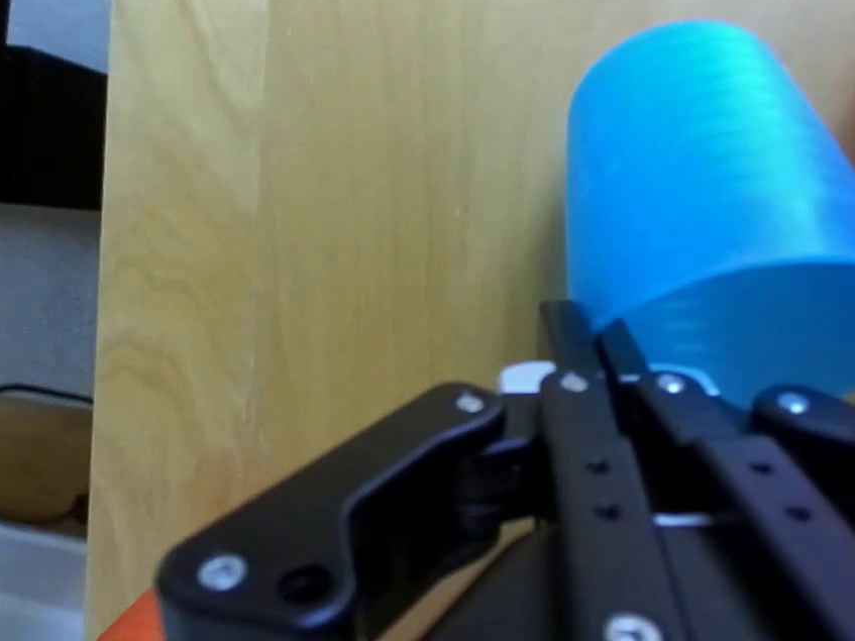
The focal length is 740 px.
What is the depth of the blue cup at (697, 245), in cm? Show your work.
Real size ≈ 6.3 cm
Endpoints: (587, 318), (841, 151)
Size in the image = √((841 − 587)² + (318 − 151)²) = 304 px
Distance from the camera = focal length × real size / size in the image = 740 × 6.3 / 304 = 15.3 cm
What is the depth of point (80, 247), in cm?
119.4
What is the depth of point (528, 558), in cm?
9.0
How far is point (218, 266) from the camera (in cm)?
27.1
